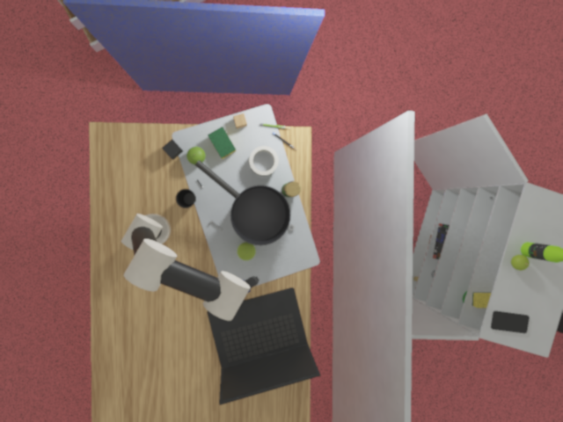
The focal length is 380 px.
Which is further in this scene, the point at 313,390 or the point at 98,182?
the point at 313,390

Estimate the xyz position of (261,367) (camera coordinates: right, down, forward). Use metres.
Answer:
(-0.068, 0.535, 1.298)

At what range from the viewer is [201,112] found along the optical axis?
81.23 inches

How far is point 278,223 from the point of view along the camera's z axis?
1.366 m

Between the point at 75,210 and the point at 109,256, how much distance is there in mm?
868

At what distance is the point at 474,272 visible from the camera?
161.3 centimetres

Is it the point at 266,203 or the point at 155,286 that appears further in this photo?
the point at 266,203

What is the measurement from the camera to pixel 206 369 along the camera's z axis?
135.8cm

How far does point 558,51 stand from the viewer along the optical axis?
2.258 metres

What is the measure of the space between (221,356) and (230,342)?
0.193 feet

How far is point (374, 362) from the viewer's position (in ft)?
4.838

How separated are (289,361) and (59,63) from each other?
74.26 inches

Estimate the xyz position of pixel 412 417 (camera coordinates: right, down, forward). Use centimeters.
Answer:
(76.6, 120.9, 222.1)

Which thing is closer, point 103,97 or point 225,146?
point 225,146

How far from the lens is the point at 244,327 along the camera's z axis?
1.355 metres

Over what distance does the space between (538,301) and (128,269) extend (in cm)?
150.9

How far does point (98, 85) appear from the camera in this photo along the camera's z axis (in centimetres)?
200.7
